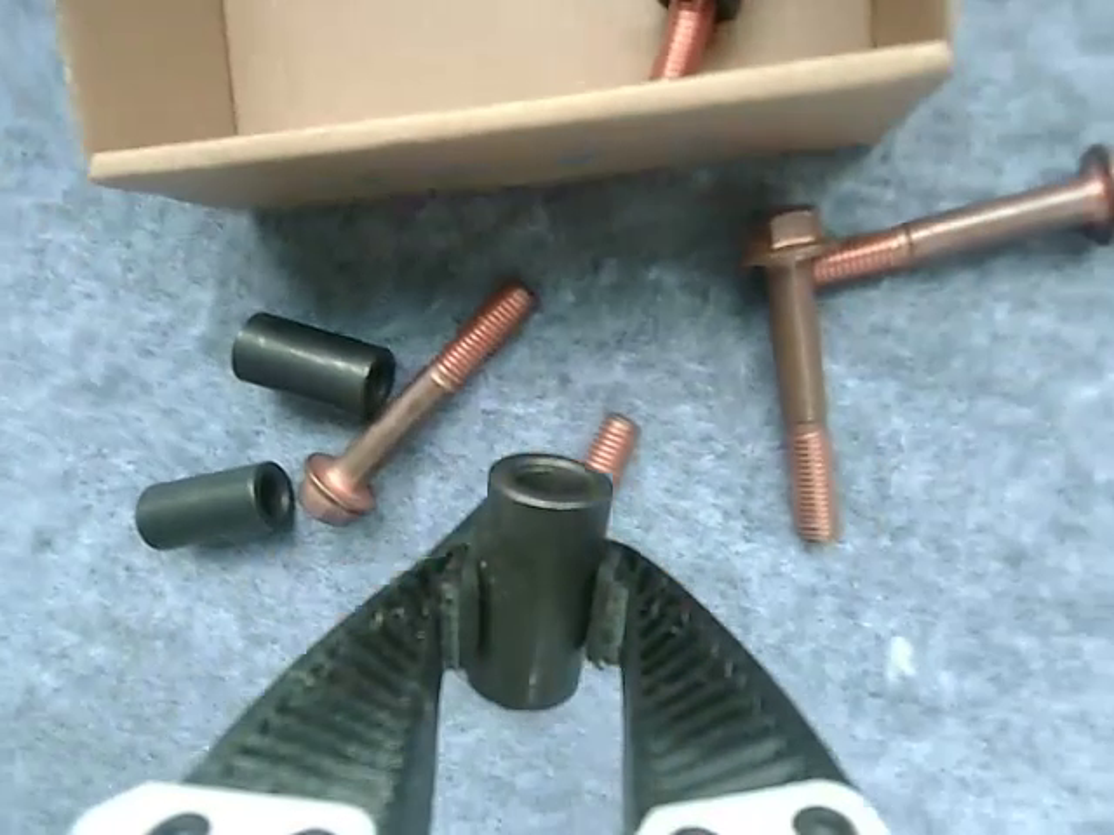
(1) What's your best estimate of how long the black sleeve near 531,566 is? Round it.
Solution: about 4 centimeters
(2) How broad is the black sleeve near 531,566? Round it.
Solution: about 2 centimeters
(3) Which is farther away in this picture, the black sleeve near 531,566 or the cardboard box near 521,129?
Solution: the cardboard box
